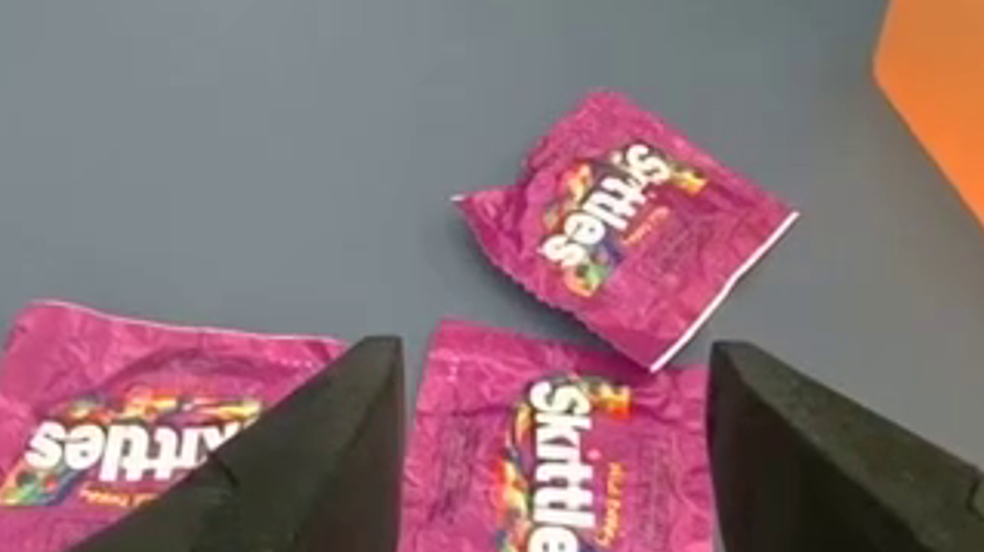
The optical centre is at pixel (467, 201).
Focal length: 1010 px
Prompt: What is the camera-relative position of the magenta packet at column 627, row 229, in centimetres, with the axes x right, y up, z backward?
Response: (4.2, -0.8, -27.5)

